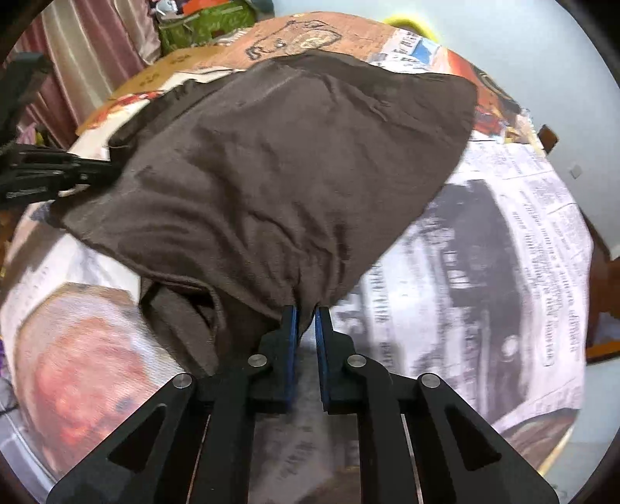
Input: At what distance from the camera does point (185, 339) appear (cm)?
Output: about 9.8 cm
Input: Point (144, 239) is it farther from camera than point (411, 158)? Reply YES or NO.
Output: NO
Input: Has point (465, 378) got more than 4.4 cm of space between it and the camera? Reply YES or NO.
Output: YES
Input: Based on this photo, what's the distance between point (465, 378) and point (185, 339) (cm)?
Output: about 15.2 cm
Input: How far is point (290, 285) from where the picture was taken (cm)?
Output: about 11.7 cm
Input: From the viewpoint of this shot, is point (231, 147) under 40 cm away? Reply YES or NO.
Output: YES
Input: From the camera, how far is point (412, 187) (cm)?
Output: about 13.6 cm
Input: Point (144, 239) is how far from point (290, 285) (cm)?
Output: about 8.6 cm
